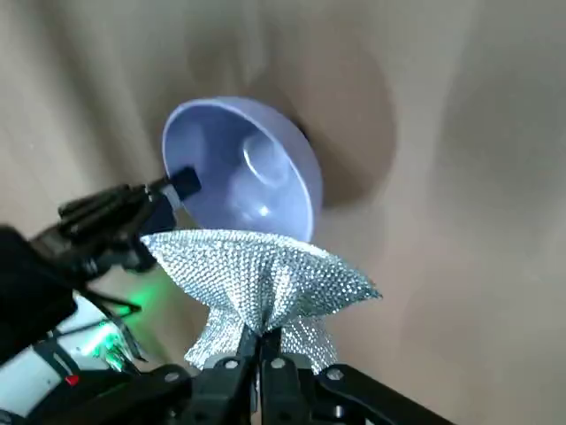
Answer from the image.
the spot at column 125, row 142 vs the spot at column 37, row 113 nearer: The spot at column 125, row 142
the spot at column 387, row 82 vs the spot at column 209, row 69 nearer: The spot at column 387, row 82
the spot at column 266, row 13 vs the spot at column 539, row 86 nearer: The spot at column 539, row 86
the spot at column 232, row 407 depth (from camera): 9 cm
